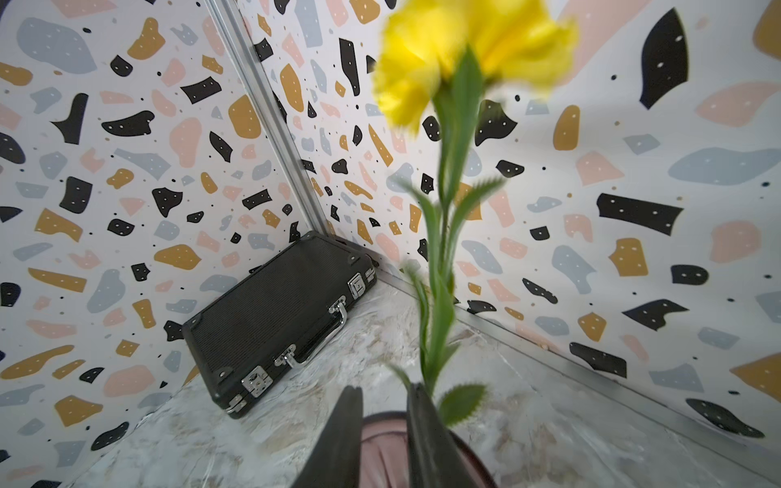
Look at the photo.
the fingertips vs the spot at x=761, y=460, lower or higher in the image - Higher
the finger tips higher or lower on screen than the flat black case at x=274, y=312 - Lower
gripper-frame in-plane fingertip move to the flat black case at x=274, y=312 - Left by 18.4 centimeters, down by 20.9 centimeters
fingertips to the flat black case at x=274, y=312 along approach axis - 29.1 centimeters
